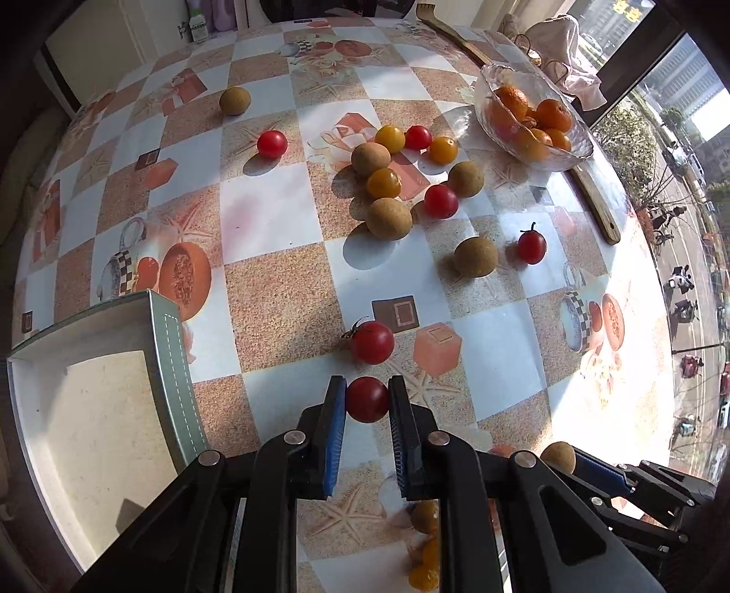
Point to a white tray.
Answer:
[91, 410]

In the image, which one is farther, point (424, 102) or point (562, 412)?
point (424, 102)

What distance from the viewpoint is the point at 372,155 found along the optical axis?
16.0 cm

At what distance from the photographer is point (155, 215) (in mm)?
154

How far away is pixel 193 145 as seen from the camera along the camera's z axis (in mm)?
168

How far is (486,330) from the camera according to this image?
0.168m

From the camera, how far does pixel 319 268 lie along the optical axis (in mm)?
162

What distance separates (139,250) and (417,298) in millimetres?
196

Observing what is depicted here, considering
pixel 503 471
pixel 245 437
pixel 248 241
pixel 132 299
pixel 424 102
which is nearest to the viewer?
pixel 503 471

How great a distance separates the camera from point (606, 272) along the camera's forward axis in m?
0.196

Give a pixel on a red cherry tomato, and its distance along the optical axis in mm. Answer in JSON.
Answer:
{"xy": [367, 399], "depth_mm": 114}

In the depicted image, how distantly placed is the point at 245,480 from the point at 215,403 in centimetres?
9.1

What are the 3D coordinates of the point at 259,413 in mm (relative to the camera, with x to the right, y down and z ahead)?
(-60, 57, 142)

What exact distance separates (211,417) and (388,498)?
0.375 feet

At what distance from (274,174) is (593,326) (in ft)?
0.908

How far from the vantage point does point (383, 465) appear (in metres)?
0.145

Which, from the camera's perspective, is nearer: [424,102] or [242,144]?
[242,144]

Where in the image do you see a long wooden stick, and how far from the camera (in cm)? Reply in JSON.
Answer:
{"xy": [593, 200], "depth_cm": 20.1}

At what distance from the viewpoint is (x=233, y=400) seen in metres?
0.142

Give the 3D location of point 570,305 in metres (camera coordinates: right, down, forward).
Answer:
(0.161, -0.005, 0.182)
